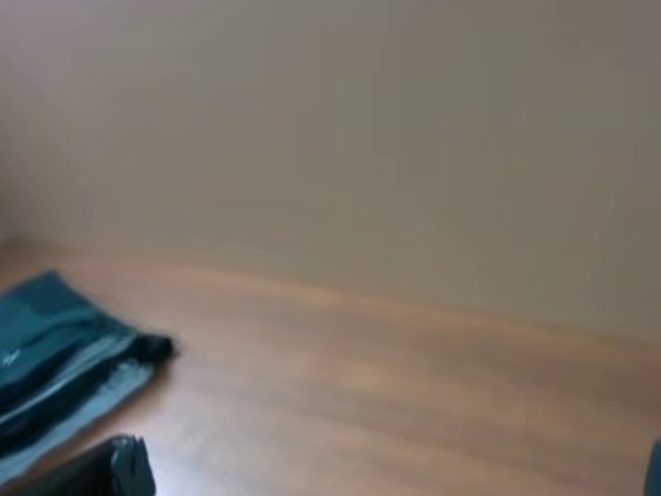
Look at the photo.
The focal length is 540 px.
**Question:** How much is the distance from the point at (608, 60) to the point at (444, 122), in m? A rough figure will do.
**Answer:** about 0.18 m

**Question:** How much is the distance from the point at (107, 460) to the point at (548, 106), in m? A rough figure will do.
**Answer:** about 0.55 m

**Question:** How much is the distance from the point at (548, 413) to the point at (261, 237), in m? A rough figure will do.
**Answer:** about 0.47 m

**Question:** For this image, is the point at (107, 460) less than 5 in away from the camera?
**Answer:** yes

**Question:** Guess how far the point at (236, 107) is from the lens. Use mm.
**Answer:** about 713 mm

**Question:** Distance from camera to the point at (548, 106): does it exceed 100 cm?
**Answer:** no

